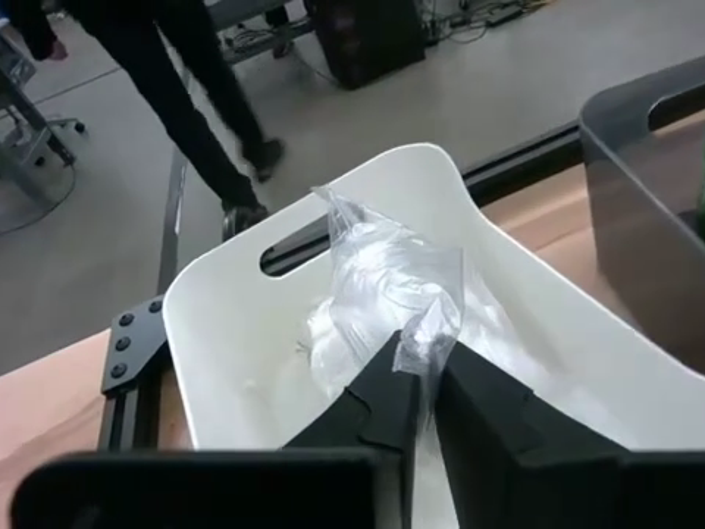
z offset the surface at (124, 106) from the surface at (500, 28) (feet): 4
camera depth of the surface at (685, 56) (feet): 6
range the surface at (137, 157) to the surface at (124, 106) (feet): 3
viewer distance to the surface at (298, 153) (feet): 7
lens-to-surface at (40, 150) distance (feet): 10
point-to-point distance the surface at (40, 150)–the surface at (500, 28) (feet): 9
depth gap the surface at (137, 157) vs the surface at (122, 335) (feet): 8
